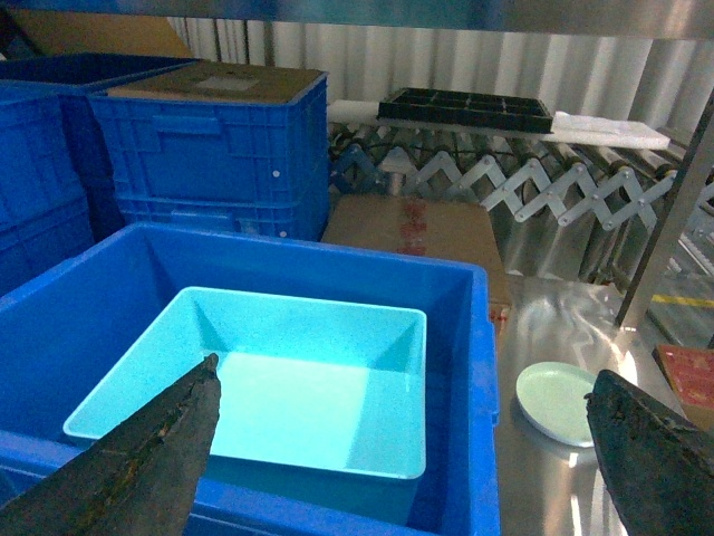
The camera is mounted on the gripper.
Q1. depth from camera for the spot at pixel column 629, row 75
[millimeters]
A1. roughly 1530 millimeters

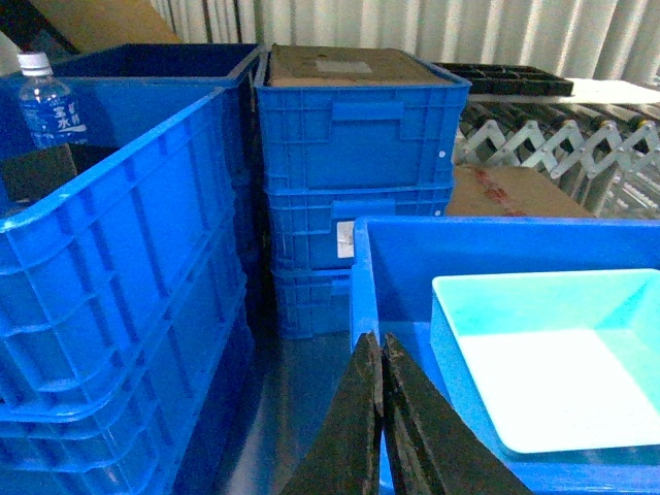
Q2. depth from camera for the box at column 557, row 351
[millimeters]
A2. roughly 568 millimeters

